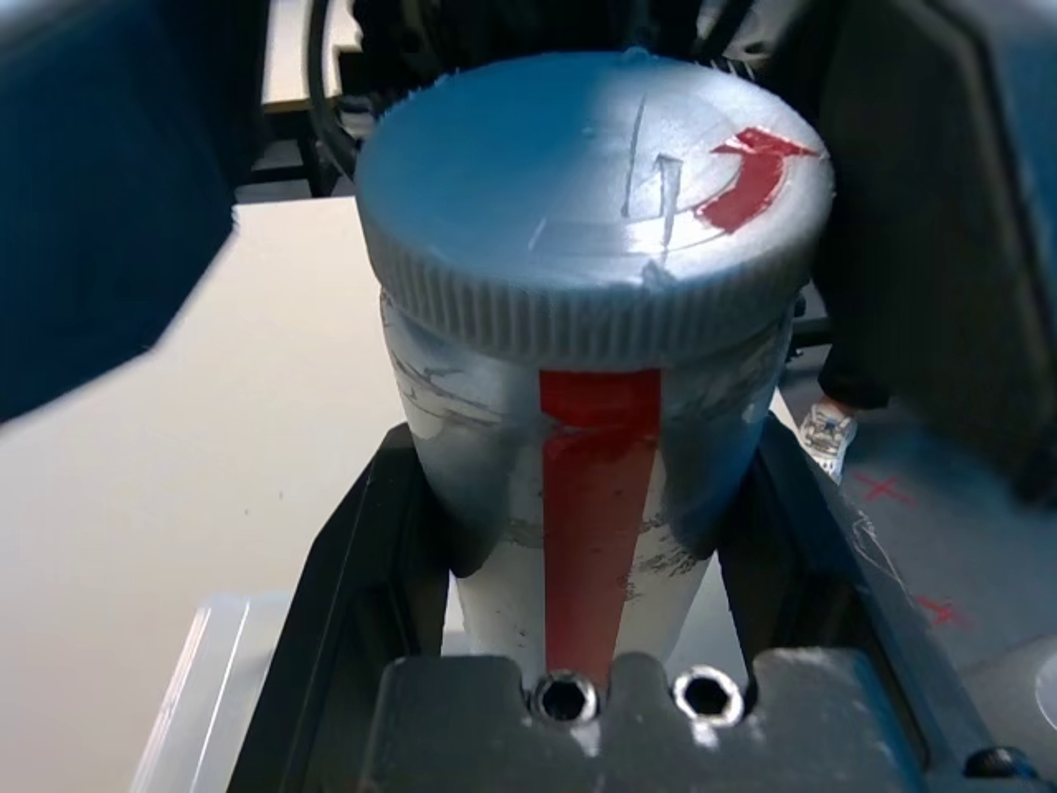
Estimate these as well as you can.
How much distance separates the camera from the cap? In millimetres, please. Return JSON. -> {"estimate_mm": 65}
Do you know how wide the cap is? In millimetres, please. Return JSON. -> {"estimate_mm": 49}
